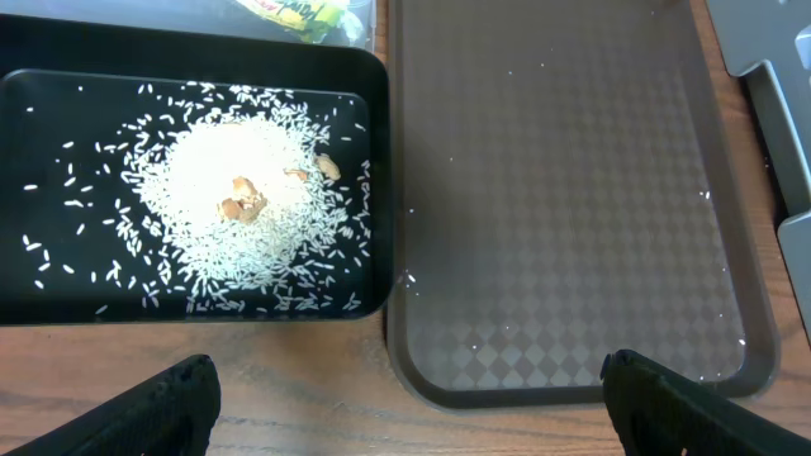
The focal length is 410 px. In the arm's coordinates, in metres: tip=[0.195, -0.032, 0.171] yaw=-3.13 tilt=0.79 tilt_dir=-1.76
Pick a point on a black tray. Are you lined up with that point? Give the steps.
Black tray: pixel (63, 56)
Where the gripper would land if it went straight down: (350, 366)
Error right in the image ≈ -0.205 m
Error up in the image ≈ 0.197 m
Image right, in the arm's axes = (cos(yaw), sin(yaw)) = (cos(-3.13), sin(-3.13)) = (-1.000, -0.012)
Image up, in the arm's axes = (-sin(yaw), cos(yaw)) = (0.012, -1.000)
Move = error right × image right + error up × image up = -0.205 × (-1.000, -0.012) + 0.197 × (0.012, -1.000) = (0.207, -0.195) m
New position = tip + move = (0.195, -0.032) + (0.207, -0.195) = (0.402, -0.227) m
Distance to move = √(0.207² + (-0.195)²) = 0.284 m
Lined up (within 0.02 m)? 0.284 ≥ 0.02, so no
